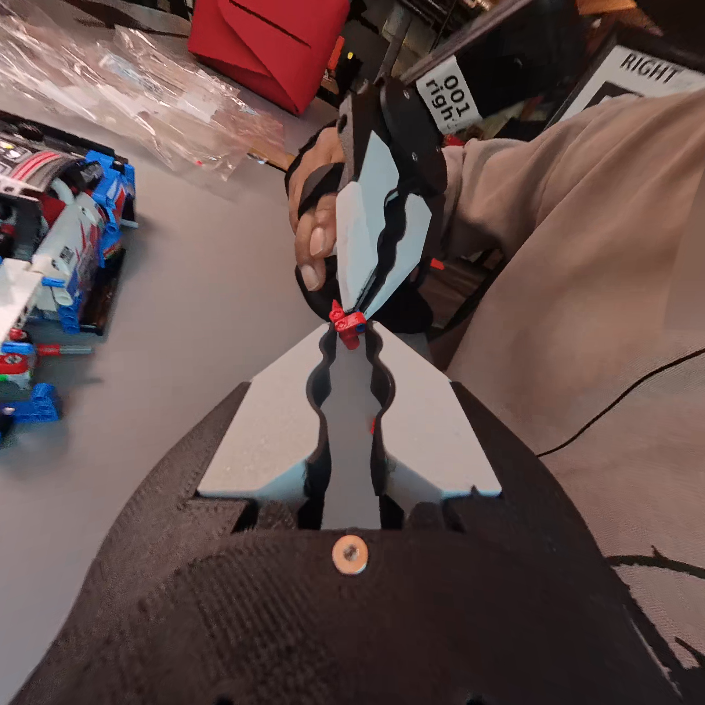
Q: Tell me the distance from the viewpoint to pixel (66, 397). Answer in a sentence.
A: Pixel (66, 397) sits 167 mm from the camera.
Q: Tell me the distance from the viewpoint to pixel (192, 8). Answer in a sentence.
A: Pixel (192, 8) sits 2353 mm from the camera.
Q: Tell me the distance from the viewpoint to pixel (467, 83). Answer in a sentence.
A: Pixel (467, 83) sits 173 mm from the camera.
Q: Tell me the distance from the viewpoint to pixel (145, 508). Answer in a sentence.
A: Pixel (145, 508) sits 60 mm from the camera.
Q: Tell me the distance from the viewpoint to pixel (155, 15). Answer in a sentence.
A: Pixel (155, 15) sits 922 mm from the camera.
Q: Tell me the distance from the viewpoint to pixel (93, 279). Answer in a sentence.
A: Pixel (93, 279) sits 213 mm from the camera.
